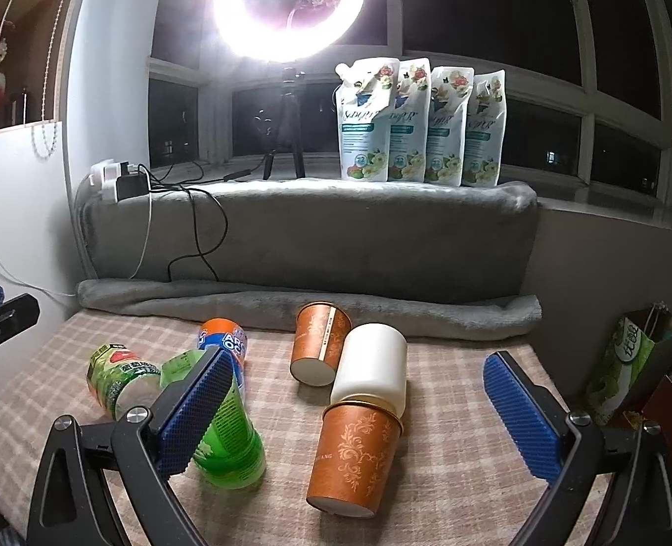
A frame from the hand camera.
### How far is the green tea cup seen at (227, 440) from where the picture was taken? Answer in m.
0.194 metres

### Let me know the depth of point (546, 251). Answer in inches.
15.5 inches

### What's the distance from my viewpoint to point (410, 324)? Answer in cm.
39.9 centimetres

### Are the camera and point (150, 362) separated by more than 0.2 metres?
Yes

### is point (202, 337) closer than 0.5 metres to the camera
Yes

